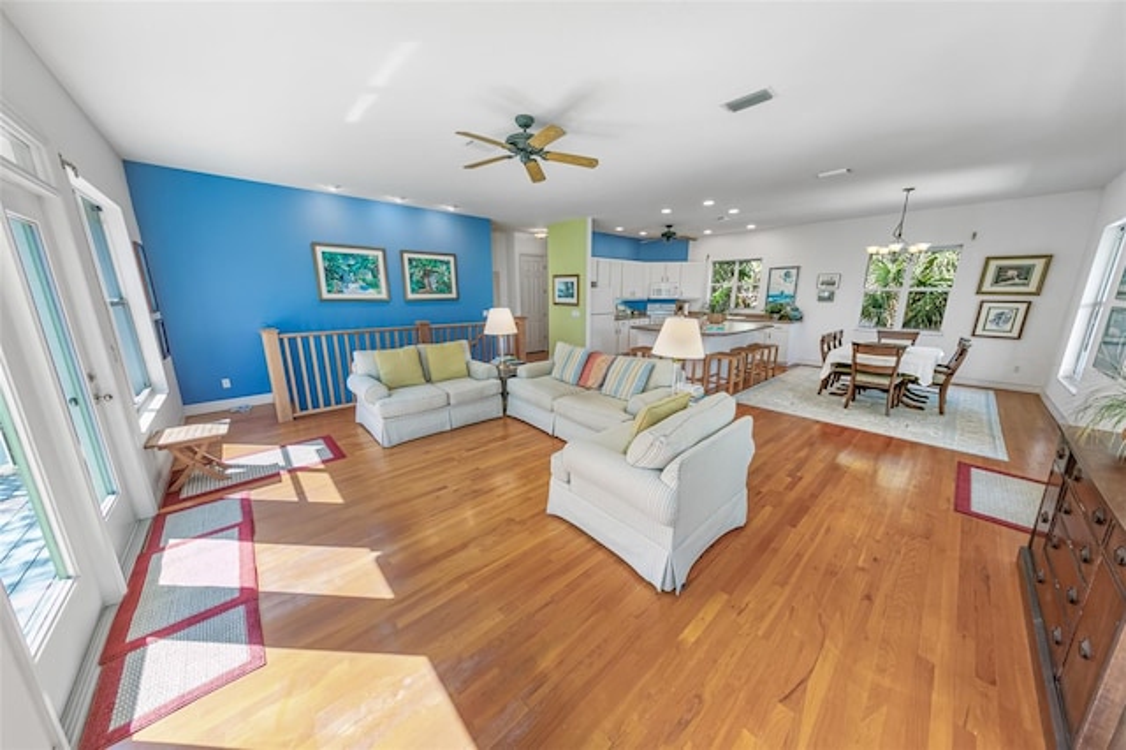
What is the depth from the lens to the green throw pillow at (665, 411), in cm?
223.6
